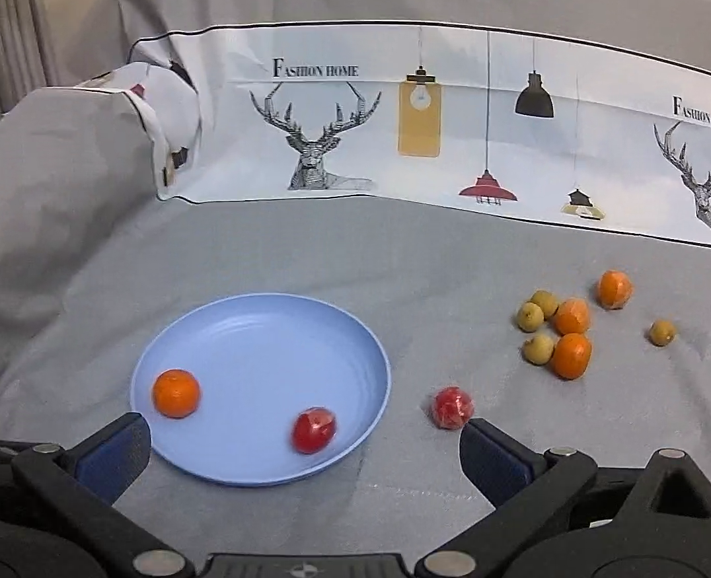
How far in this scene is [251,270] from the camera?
52.3 centimetres

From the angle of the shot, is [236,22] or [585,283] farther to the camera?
[236,22]

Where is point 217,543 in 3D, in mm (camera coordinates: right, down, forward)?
(-85, 162, 276)

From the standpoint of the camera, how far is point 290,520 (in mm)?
291

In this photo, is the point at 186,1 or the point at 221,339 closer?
the point at 221,339

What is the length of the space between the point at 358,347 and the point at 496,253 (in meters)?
0.23

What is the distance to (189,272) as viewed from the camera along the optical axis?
517 millimetres

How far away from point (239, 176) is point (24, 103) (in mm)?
339

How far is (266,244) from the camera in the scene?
56.5 centimetres

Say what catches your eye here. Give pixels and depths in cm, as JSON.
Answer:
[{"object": "red fruit", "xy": [313, 429], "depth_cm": 32.6}, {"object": "blue plate", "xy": [272, 338], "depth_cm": 42.5}]

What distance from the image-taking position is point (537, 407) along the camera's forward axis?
371 millimetres

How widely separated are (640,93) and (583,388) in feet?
1.66

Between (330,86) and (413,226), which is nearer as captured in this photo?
(413,226)

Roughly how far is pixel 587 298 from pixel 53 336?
1.797 ft

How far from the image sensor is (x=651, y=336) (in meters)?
0.43

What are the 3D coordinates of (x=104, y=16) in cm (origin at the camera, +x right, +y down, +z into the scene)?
(-42.8, -49.1, 69.4)

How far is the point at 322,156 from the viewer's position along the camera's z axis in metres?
0.72

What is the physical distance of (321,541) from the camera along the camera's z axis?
0.916 ft
